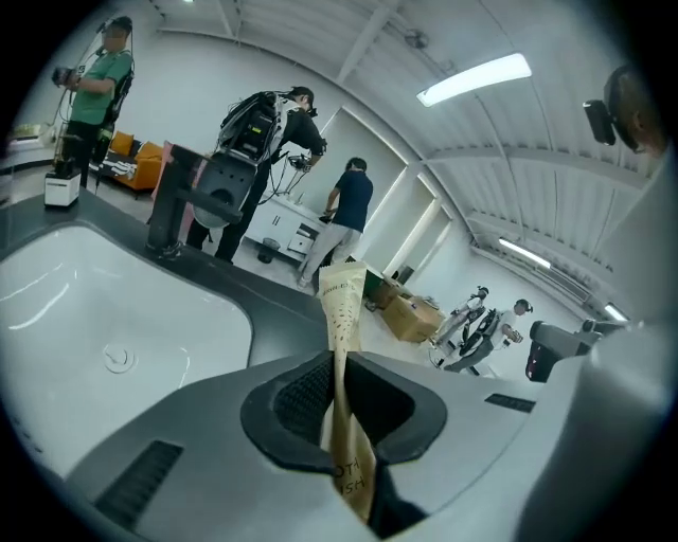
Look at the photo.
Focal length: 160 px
> How far away does the point at [333, 123] sit from the point where this was shot in metres?
2.05 m.
> What's the depth of the point at [421, 185] in this frame in metres?
2.87 m.
> Is the gap between the camera and the point at [422, 348] smaller than 6 m? Write 1 for yes and 0 for no.
1
> Range to the point at [456, 162] in metres?
2.07 m.
> what is distance of the point at [246, 359] to the camera
Give it in metres.
0.19 m.
> depth of the point at [460, 192]
Give it in metres.
2.72 m.
> does the camera sit more than 2 m from the point at [385, 239]
Write 1 for yes and 0 for no.
1
> dist the point at [333, 123] to the point at [421, 185] in metres?
2.06 m.
